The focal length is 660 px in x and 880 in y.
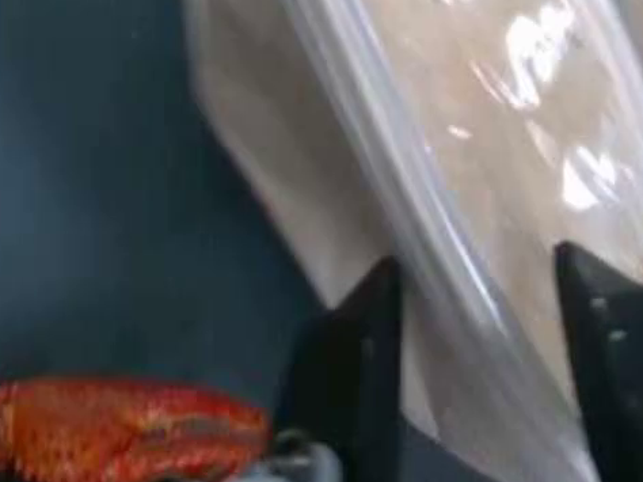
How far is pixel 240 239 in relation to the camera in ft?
0.648

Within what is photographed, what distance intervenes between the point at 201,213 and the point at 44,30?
0.180 ft

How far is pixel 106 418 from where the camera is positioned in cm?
14.4

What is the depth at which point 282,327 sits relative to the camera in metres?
0.195

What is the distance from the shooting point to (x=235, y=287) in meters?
0.191

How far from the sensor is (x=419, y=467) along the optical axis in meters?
0.204

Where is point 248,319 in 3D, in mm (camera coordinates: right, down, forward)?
(-19, 17, 191)

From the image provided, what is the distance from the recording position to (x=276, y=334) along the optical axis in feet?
0.633

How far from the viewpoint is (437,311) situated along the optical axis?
0.123 metres

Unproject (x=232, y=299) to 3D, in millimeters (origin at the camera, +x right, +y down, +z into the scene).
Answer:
(-24, 12, 190)

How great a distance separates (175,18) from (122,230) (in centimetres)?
5.9

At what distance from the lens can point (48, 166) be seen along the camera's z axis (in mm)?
177

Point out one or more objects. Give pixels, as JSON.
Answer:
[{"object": "shallow bowl", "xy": [478, 41]}]
